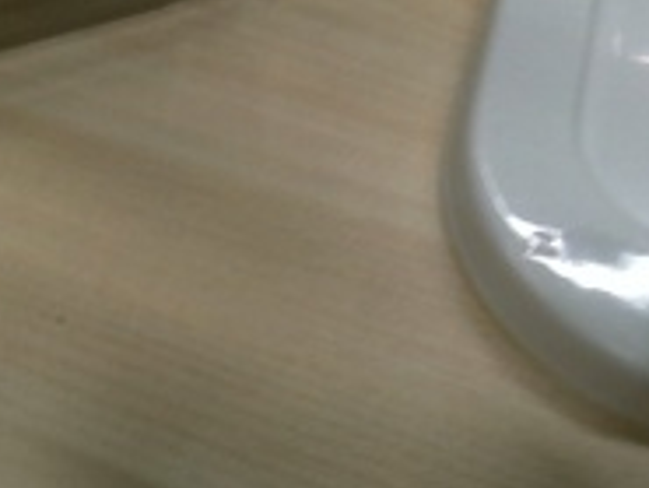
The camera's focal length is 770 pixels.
Operator: What's the range from the camera to point (601, 279)? Roughly is fine. Say it as you would aloud.
Robot: Twelve centimetres.
Operator: What distance is point (384, 486) from the camera at? Roughly is fine. Say it as you would aloud.
Robot: Twelve centimetres.
Operator: Which one is less deep in the scene, point (135, 1) or point (285, 314)?
Robot: Point (285, 314).
Operator: what depth is point (506, 71) at
Roughly is fine. Say it as you would aloud.
Robot: Fourteen centimetres.
Operator: Let me know whether point (440, 187) is farther from the camera than 30 centimetres. Yes or no?
Robot: No.
Operator: I'd like the distance from the camera to point (106, 212). Roughly is fine. Say it as you would aloud.
Robot: Thirteen centimetres.
Operator: Find the distance between point (135, 1) and point (285, 314). Roughly is fine. Say it as you would aloud.
Robot: Seven centimetres.
Operator: If you measured straight from point (440, 187) to point (601, 279) with a ruler, what would you get? Roughly is fine. Say it as you would aloud.
Robot: Three centimetres.
